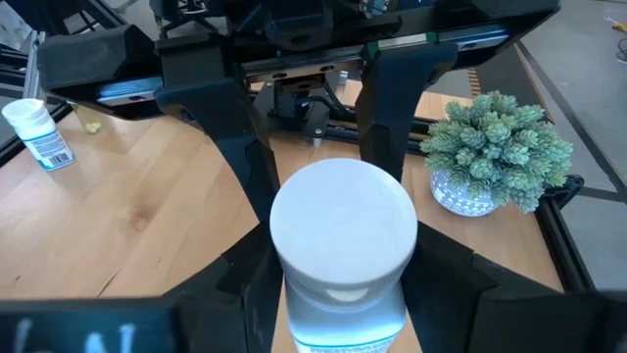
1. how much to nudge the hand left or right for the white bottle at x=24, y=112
My estimate is 351 millimetres to the left.
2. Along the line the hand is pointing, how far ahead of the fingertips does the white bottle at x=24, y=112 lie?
Around 275 millimetres to go.
